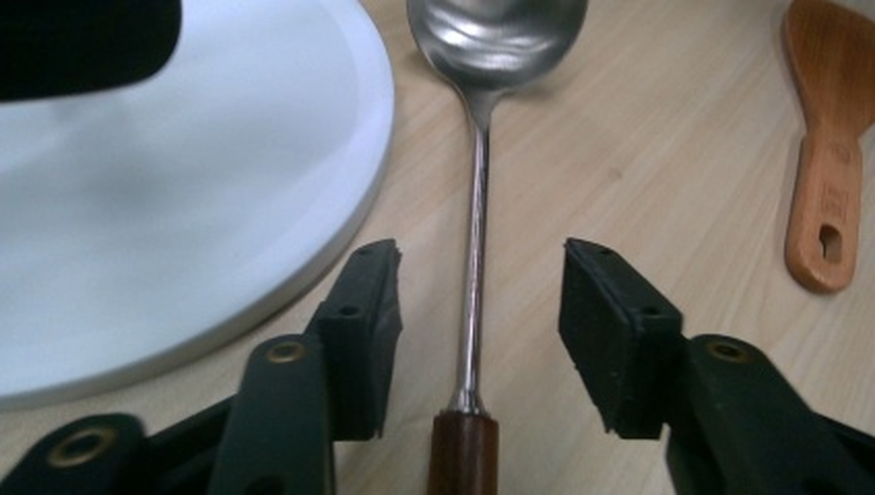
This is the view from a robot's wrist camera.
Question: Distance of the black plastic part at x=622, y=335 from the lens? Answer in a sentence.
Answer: The range from the camera to the black plastic part at x=622, y=335 is 8.5 cm.

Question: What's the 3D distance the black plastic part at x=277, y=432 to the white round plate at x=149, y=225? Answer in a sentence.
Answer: Measured point to point, the black plastic part at x=277, y=432 and the white round plate at x=149, y=225 are 8.9 cm apart.

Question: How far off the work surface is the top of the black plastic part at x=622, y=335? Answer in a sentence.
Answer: Measured up from the work surface, the highest point of the black plastic part at x=622, y=335 is at 5.9 cm.

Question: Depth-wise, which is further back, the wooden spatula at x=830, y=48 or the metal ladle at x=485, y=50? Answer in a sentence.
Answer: Of the pair the wooden spatula at x=830, y=48 and the metal ladle at x=485, y=50, the one farther out is the wooden spatula.

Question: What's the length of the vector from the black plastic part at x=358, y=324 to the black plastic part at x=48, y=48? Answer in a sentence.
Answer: The distance of the black plastic part at x=358, y=324 from the black plastic part at x=48, y=48 is about 7.3 cm.

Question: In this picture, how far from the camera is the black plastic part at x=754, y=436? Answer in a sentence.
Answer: The camera sees the black plastic part at x=754, y=436 at a depth of 6.2 cm.

